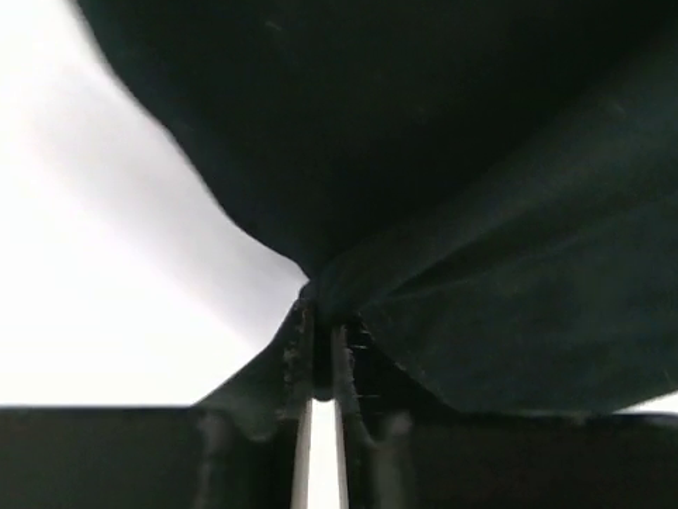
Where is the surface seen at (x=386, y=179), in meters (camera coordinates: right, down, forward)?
(0.013, -0.021, 0.156)

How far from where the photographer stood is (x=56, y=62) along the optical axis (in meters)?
0.158

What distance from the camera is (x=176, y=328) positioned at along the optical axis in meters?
0.201

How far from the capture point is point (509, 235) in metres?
0.152

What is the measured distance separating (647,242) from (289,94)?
0.105m

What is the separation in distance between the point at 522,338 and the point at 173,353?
12.6cm

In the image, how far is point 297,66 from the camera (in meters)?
0.145

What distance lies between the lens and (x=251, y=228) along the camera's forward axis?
17.4 cm

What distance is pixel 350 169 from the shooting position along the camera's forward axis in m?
0.157

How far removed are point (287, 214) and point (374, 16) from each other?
0.063m

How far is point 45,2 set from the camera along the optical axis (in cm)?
14.9

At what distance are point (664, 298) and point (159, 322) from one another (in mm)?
165

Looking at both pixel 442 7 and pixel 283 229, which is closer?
pixel 442 7

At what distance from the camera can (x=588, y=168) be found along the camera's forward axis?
13.7 cm

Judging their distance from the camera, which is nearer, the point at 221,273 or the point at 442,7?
the point at 442,7

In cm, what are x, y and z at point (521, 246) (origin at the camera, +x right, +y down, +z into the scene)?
(5.1, -0.2, 15.5)

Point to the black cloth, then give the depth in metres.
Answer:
(508,117), 0.139 metres
